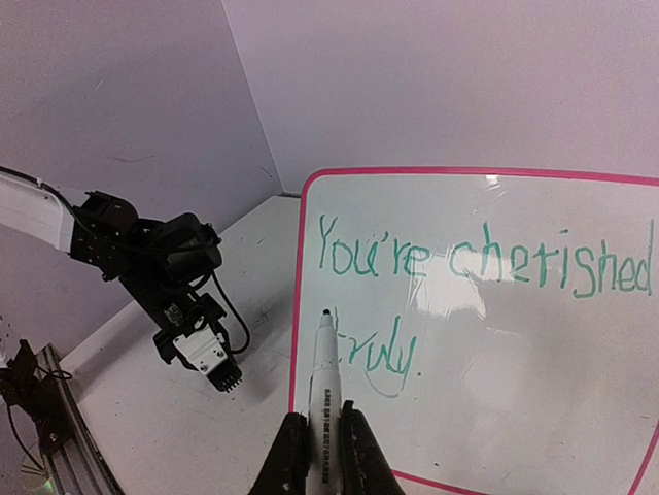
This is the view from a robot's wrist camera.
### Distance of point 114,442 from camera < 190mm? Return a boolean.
false

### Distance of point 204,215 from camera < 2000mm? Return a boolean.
true

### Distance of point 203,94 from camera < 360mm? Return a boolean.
false

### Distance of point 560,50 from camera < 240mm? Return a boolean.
false

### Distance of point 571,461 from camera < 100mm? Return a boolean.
false

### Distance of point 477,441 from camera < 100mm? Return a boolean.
false

